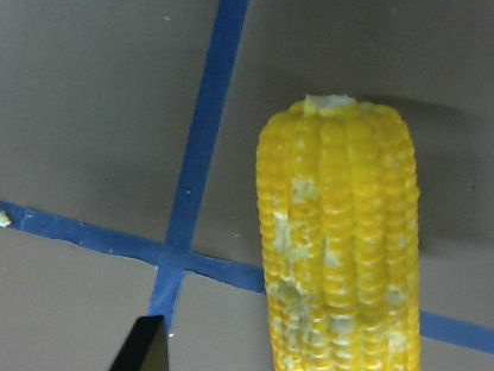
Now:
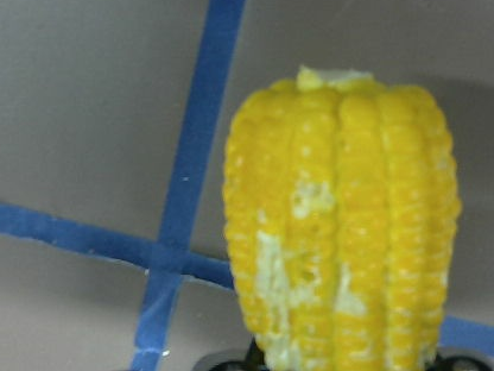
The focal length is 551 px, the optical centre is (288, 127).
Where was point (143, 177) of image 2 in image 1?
[153, 191]
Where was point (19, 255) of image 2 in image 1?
[52, 253]
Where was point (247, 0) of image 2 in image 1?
[238, 48]
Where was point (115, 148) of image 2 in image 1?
[131, 166]
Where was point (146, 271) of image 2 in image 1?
[155, 268]
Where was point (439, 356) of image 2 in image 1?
moved
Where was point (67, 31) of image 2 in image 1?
[92, 72]
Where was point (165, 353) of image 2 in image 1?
[171, 335]
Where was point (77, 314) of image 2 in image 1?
[99, 303]
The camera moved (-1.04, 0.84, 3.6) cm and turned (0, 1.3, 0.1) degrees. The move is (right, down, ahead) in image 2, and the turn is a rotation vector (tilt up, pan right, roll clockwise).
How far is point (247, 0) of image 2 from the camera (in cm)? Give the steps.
Match in image 1: (238, 48)
Lens distortion: small
With the camera's turn undone = (238, 48) rotated by (0, -1.3, -0.1) degrees = (225, 48)
Shift in y = 48 - 0 = 48 px
Pixels from centre = 48 - 127 = -79 px
Depth = (focal length * move down - pixels from centre * move ahead) / shift = (551 * 0.84 - (-79) * 3.6) / 48 = (462.84 - (-284.4)) / 48 = 747.24 / 48 = 15.6 cm
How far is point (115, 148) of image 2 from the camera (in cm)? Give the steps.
Match in image 1: (131, 166)
Lens distortion: small
With the camera's turn undone = (131, 166) rotated by (0, -1.3, -0.1) degrees = (117, 167)
Shift in y = 167 - 148 = 19 px
Pixels from centre = 167 - 127 = 40 px
Depth = (focal length * move down - pixels from centre * move ahead) / shift = (551 * 0.84 - 40 * 3.6) / 19 = (462.84 - 144) / 19 = 318.84 / 19 = 16.8 cm
